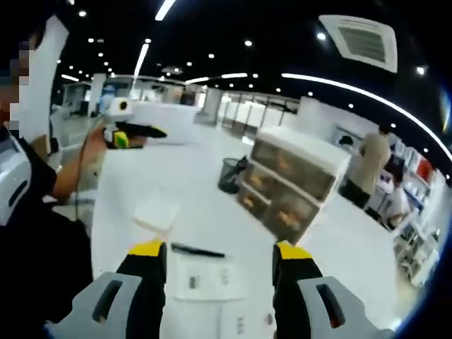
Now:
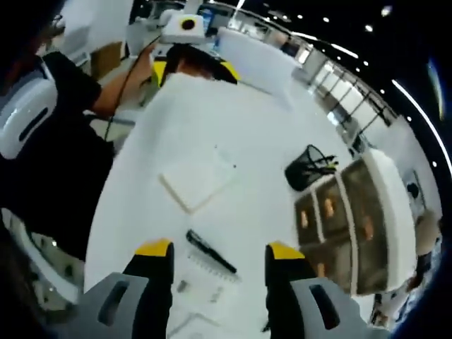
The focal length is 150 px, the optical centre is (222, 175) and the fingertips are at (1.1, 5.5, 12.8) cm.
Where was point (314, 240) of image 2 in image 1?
[265, 207]
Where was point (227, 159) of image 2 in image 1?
[173, 194]
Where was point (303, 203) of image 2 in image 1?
[241, 195]
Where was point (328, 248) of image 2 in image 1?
[276, 202]
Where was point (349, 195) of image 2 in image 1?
[265, 165]
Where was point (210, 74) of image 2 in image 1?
[147, 138]
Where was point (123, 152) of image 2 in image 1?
[97, 212]
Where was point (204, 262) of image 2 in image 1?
[195, 258]
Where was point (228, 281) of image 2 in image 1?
[223, 263]
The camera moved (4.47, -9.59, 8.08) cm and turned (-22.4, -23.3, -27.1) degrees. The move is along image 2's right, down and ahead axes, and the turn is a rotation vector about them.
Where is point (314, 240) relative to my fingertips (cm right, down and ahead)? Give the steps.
Same point in image 1: (265, 207)
Lens distortion: too large to triangulate
Depth ~ 22.6 cm
Right of the camera ~ 17.6 cm
Down from the camera ~ 12.4 cm
From the fingertips = (right, down, depth) - fingertips = (17.6, 12.4, 22.6) - (1.1, 5.5, 12.8) = (16.5, 6.9, 9.8) cm
Would closing now pinch that exact spot? no
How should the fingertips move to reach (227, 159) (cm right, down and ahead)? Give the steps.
Same point in image 1: (173, 194)
Lens distortion: small
With the camera's turn undone = (173, 194) rotated by (22.4, 23.3, 27.1) degrees = (244, 126)
Parallax in y = 126 - 159 = -33 px
Pixels from centre = 126 - 175 = -49 px
Depth = (focal length * move down - pixels from centre * move ahead) / parallax = (150 * (-9.59) - (-49) * 8.08) / (-33) = (-1438.5 - (-395.92)) / (-33) = -1042.58 / (-33) = 31.6 cm
Right of the camera ~ 1.2 cm
Down from the camera ~ -3.2 cm
From the fingertips = (right, down, depth) - fingertips = (1.2, -3.2, 31.6) - (1.1, 5.5, 12.8) = (0.1, -8.7, 18.8) cm
Would closing now pinch that exact spot? no
